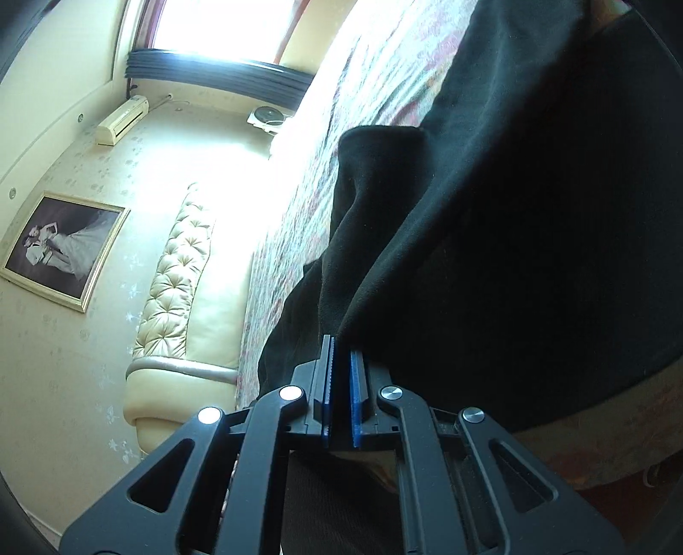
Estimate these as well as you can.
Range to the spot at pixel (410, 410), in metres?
Approximately 0.067 m.
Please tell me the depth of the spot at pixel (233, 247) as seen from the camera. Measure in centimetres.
Approximately 139.0 cm.
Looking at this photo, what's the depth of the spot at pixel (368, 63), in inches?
Approximately 14.2 in.
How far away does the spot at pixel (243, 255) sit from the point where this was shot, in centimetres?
Approximately 137.5 cm.
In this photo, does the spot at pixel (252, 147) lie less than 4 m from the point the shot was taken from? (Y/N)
Y.
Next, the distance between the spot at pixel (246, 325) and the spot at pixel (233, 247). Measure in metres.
Approximately 0.535 m.
